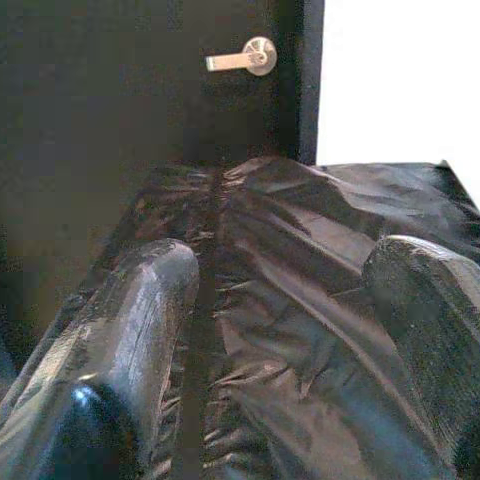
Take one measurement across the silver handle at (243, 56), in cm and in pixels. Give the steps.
Actual span ≈ 13.0 cm
Opposite edges: (207, 56), (276, 56)
Span in the image = 276 − 207 = 69 px
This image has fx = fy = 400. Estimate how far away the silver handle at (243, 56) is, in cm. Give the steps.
Depth = focal length × actual span ÷ span in the image = 400 × 13.0 ÷ 69 = 75.4 cm
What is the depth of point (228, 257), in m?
0.38
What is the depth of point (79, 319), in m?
0.07
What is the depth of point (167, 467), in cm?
19.7
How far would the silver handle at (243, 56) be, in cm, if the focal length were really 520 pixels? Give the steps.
Depth = focal length × actual span ÷ span in the image = 520 × 13.0 ÷ 69 = 98.0 cm
